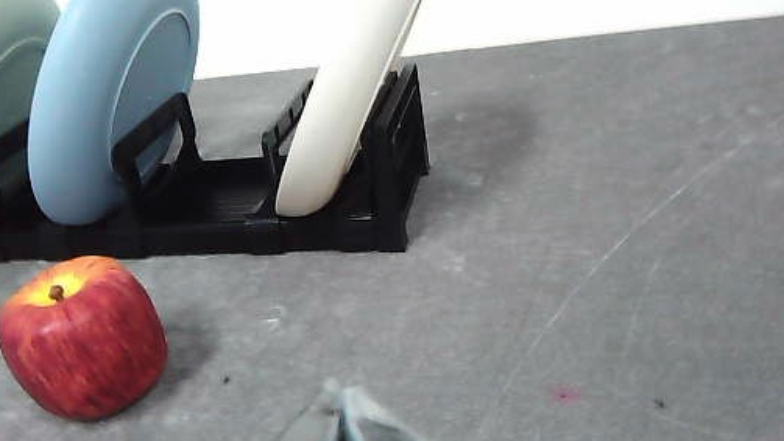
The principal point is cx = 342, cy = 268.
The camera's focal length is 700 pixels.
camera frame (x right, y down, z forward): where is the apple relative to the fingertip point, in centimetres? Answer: (-11.3, 0.6, 17.4)
